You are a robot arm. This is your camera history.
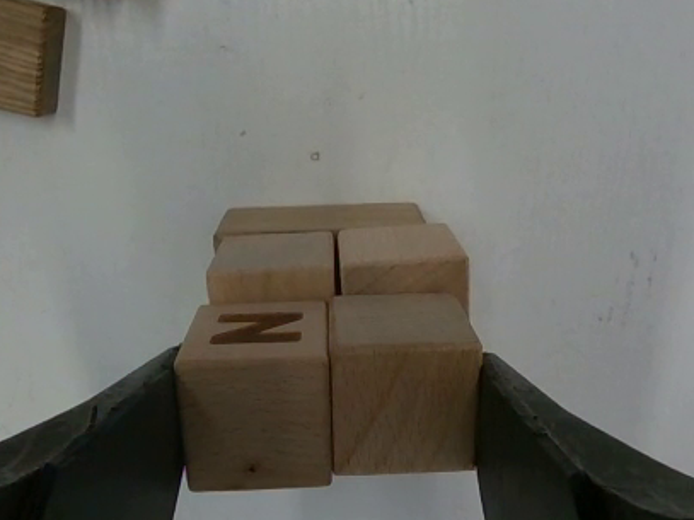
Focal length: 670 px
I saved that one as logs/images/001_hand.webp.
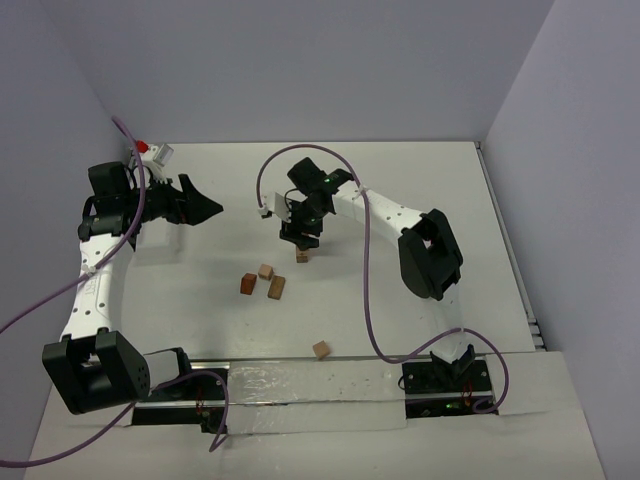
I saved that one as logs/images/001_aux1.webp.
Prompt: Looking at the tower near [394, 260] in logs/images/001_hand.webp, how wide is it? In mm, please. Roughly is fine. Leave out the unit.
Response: 58

